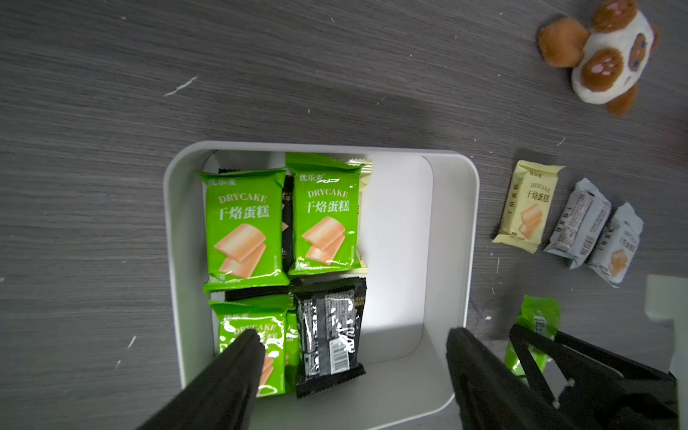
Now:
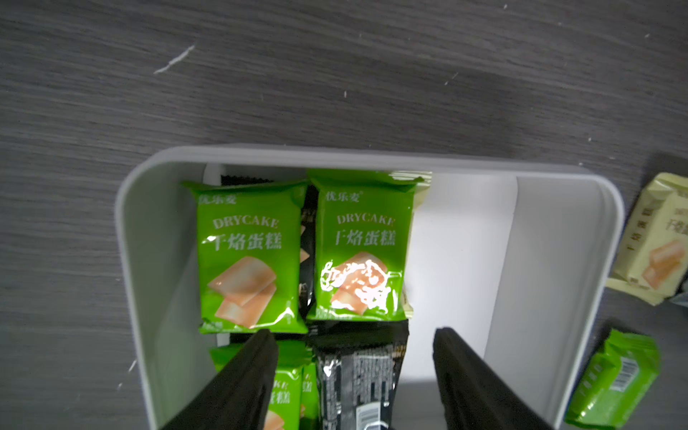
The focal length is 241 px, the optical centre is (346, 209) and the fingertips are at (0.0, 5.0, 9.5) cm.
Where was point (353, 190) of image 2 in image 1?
[318, 172]
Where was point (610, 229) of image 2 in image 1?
[474, 188]
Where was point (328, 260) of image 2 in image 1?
[302, 224]
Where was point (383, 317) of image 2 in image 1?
[345, 267]
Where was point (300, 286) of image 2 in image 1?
[283, 251]
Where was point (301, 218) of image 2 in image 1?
[282, 197]
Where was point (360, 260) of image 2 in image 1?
[325, 223]
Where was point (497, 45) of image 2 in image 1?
[408, 79]
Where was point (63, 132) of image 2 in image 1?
[84, 140]
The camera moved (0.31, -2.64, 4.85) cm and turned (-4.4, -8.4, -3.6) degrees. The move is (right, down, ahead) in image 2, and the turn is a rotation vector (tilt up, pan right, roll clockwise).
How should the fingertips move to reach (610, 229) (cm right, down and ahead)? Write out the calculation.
In image 1: (474, 188)
Lens distortion: small
With the camera's turn undone = (474, 188) rotated by (4.4, 8.4, 3.6) degrees = (527, 176)
Parallax in x = 527 - 610 = -83 px
Pixels from centre = 527 - 346 = 181 px
Depth = (focal length · move right - pixels from centre · move ahead) / parallax = (241 · 0.31 - 181 · 4.85) / (-83) = (74.71 - 877.85) / (-83) = -803.14 / (-83) = 9.7 cm
Right of the camera = (x - centre x) · depth / focal length = (610 - 346) · 9.7 / 241 = 10.6 cm
Down from the camera = (y - centre y) · depth / focal length = (229 - 209) · 9.7 / 241 = 0.8 cm
From the fingertips = (right, down, depth) - fingertips = (10.6, 0.8, 9.7) - (0.0, 5.0, 9.5) = (10.6, -4.2, 0.2) cm
Between the fingers? no
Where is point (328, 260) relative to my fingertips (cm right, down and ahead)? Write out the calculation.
In image 1: (302, 224)
Lens distortion: small
With the camera's turn undone = (302, 224) rotated by (4.4, 8.4, 3.6) degrees = (338, 204)
Parallax in y = 204 - 260 = -56 px
Pixels from centre = 204 - 209 = -5 px
Depth = (focal length · move down - pixels from centre · move ahead) / parallax = (241 · (-2.64) - (-5) · 4.85) / (-56) = (-636.24 - (-24.25)) / (-56) = -611.99 / (-56) = 10.9 cm
Right of the camera = (x - centre x) · depth / focal length = (328 - 346) · 10.9 / 241 = -0.8 cm
Down from the camera = (y - centre y) · depth / focal length = (260 - 209) · 10.9 / 241 = 2.3 cm
From the fingertips = (right, down, depth) - fingertips = (-0.8, 2.3, 10.9) - (0.0, 5.0, 9.5) = (-0.8, -2.7, 1.4) cm
Between the fingers? no
